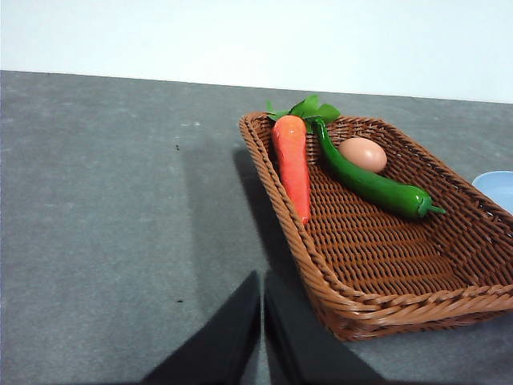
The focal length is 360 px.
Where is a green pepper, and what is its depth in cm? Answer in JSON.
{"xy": [406, 200], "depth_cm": 34.9}
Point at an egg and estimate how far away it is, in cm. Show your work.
Location: (362, 151)
Opposite edges: (342, 142), (386, 164)
Size in the image = sqrt((386 - 342)**2 + (164 - 142)**2) = 49 px
Real size ~ 5.7 cm
Depth = focal length * real size / size in the image = 360 * 5.7 / 49 = 41.9 cm
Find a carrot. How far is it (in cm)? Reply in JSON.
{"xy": [289, 131], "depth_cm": 39.3}
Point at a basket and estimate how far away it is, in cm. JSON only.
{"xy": [381, 273], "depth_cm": 30.1}
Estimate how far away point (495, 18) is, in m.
0.755
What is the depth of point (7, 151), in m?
0.403
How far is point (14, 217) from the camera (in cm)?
31.4
